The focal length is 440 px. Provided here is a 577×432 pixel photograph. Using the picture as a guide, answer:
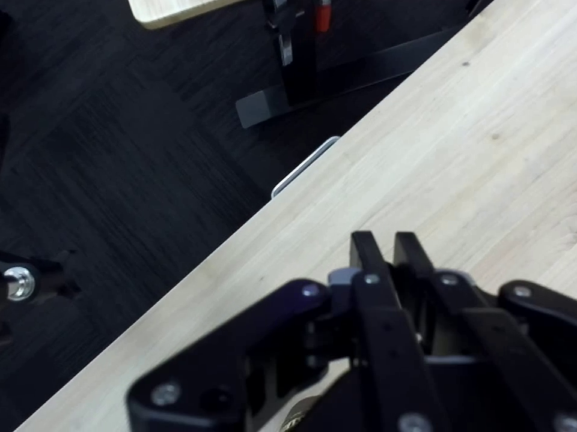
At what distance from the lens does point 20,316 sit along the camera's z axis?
129.1 centimetres

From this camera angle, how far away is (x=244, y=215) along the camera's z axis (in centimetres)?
125.0

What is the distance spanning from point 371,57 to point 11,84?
3.421 feet

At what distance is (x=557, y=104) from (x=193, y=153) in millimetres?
1041

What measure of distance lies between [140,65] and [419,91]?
3.675 ft

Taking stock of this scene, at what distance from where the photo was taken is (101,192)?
1.288m

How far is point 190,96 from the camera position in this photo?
1276mm

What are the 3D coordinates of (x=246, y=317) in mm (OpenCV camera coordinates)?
(-10, 25, 109)

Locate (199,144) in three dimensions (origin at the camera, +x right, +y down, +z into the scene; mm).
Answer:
(-252, -205, 1269)

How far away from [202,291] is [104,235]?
3.339ft

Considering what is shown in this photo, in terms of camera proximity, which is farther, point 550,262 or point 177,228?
point 177,228

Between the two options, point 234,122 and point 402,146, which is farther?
point 234,122

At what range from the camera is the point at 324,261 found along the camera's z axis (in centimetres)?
36.4

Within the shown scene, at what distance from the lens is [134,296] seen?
1.265 metres

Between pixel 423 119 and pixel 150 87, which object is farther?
pixel 150 87

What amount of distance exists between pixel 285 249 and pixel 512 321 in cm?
27.3

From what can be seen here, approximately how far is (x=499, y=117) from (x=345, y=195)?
0.143 meters

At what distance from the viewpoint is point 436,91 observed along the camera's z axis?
36.5 cm

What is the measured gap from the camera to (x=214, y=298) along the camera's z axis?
14.51 inches

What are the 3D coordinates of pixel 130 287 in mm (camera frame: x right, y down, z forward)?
(-447, 202, 1268)

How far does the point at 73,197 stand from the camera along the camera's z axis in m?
1.295
